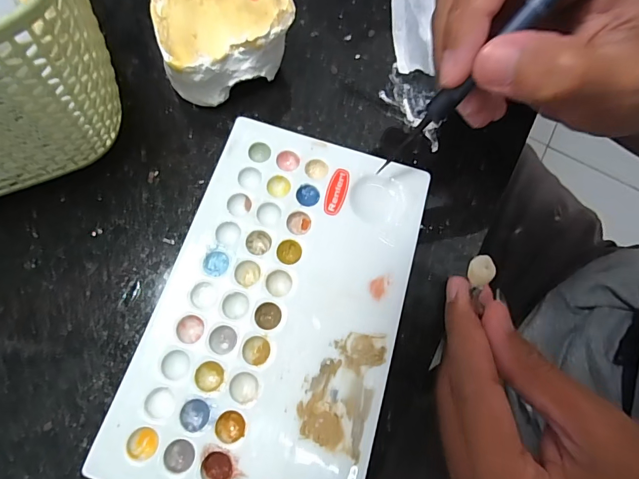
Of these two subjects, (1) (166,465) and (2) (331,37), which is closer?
(1) (166,465)

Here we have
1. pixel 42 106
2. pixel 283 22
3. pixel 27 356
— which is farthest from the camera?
pixel 283 22

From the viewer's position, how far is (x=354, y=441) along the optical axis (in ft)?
0.483

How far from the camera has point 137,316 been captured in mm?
164

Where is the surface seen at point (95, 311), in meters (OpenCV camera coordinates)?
(-0.092, 0.029, 0.164)

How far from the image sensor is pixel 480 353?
15.5 cm

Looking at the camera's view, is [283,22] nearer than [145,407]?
No

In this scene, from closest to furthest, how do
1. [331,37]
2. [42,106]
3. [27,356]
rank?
[42,106], [27,356], [331,37]

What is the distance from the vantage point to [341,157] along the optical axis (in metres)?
0.186

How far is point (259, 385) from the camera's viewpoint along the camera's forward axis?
15.2cm

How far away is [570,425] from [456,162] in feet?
0.397

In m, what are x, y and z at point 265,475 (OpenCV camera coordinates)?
(-0.019, 0.081, 0.140)

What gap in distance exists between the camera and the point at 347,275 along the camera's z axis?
167 millimetres

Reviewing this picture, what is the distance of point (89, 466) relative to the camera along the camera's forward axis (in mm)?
137

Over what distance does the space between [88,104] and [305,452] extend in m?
0.152

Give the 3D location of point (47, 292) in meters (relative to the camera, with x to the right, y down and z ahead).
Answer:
(-0.112, 0.021, 0.164)

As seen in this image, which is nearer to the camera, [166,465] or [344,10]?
[166,465]

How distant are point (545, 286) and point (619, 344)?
0.107 m

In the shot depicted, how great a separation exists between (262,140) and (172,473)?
13.7 cm

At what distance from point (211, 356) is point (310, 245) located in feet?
0.193

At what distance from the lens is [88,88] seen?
14.7 centimetres

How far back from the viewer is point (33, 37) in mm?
115

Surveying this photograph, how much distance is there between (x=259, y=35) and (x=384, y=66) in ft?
0.250
